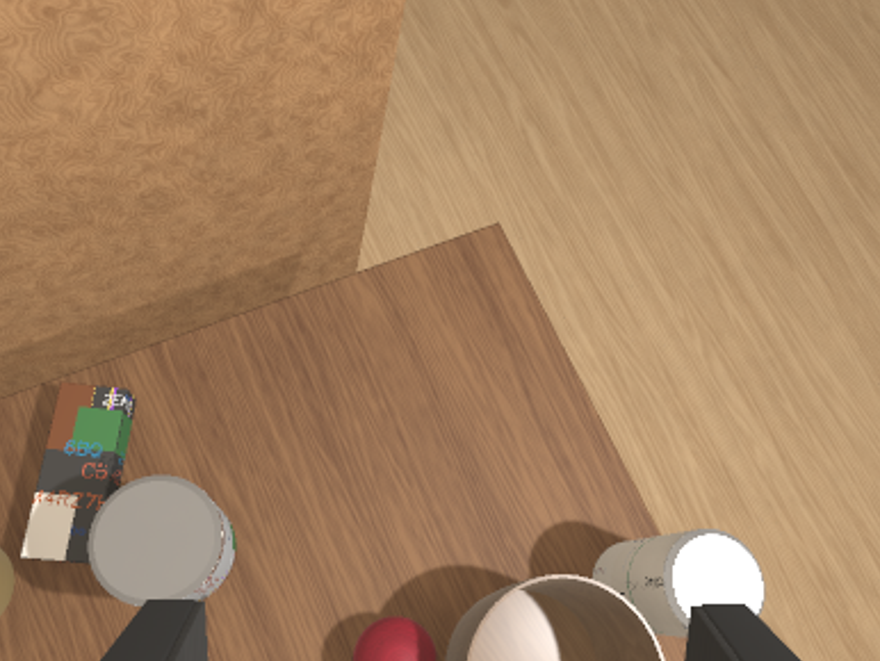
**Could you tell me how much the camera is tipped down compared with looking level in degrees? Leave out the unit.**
67

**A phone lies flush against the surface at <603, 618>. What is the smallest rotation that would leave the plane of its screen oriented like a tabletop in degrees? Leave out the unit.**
85

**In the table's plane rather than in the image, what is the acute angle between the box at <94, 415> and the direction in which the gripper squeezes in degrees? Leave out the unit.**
86

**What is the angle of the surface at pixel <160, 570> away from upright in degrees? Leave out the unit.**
90

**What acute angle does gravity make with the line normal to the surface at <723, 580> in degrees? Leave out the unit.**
0

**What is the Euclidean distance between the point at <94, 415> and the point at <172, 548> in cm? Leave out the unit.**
14.2

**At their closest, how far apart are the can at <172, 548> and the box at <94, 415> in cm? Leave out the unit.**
1.5

